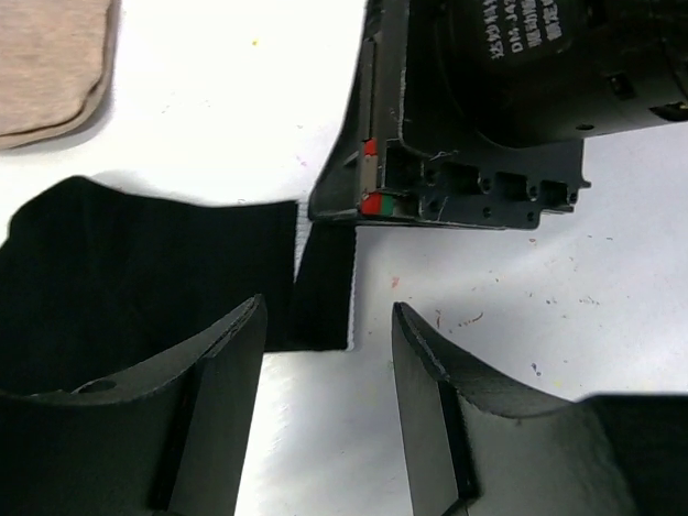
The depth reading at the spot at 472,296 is 21.0 centimetres.
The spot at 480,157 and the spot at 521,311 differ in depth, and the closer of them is the spot at 480,157.
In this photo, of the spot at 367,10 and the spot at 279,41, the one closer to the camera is the spot at 367,10.
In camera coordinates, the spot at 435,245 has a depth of 21.5 centimetres.
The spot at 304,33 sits 23.6 centimetres from the camera.
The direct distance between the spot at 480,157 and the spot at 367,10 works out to 6.6 centimetres.
